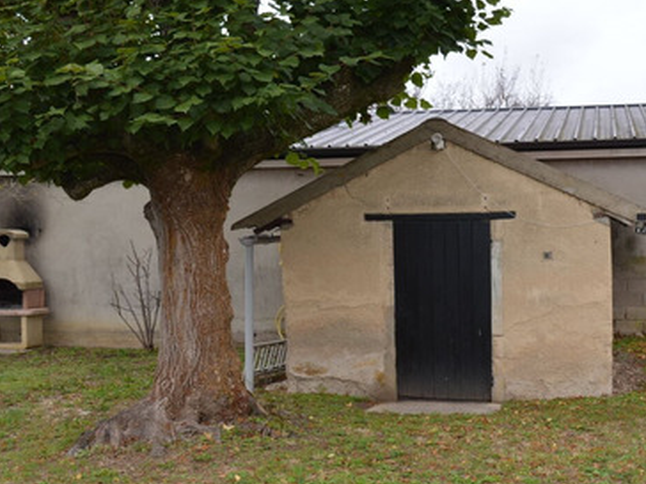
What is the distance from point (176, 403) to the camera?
837 centimetres

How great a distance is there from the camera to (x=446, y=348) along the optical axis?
10077 mm

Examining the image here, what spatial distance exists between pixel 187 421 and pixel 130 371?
14.0 feet

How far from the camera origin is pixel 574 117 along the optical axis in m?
16.2

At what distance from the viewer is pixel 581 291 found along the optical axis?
9.61 metres

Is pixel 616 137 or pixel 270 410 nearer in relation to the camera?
pixel 270 410

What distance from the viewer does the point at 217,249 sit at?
852cm

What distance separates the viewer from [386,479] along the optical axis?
6.93 meters

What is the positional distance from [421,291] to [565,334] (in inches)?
62.2

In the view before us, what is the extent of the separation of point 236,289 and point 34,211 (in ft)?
11.4

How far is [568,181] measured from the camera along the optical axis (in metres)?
9.65

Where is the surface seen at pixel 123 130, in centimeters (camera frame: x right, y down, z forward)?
(-157, -89, 756)

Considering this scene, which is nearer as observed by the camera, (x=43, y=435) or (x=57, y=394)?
(x=43, y=435)

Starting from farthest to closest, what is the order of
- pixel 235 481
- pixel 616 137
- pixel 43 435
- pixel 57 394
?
pixel 616 137, pixel 57 394, pixel 43 435, pixel 235 481

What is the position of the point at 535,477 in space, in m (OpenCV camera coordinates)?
(1.55, 1.72, 6.85)

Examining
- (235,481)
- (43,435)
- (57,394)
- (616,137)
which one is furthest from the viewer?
(616,137)

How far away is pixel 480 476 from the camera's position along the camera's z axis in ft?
22.8

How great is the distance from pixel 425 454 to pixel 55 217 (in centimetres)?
904

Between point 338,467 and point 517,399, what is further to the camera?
point 517,399

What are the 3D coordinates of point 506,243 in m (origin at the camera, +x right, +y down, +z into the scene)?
(1.94, 0.02, 9.84)

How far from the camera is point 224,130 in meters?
7.19

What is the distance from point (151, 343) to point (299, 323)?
182 inches

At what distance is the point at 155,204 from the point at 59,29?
181cm
